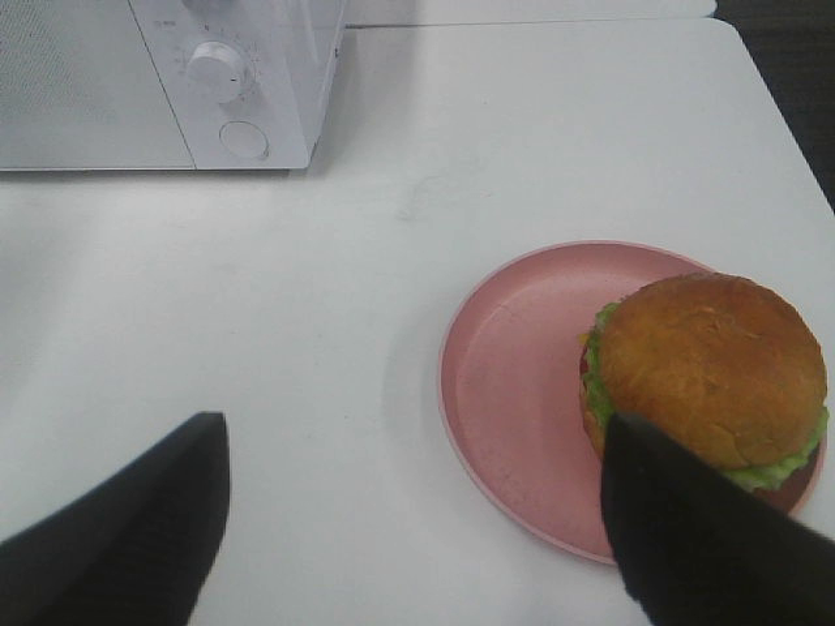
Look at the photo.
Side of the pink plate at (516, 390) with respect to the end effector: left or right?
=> Right
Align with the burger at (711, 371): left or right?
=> Right
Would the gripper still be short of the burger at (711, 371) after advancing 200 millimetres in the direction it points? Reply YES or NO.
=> NO
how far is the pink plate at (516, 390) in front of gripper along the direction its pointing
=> 245 millimetres
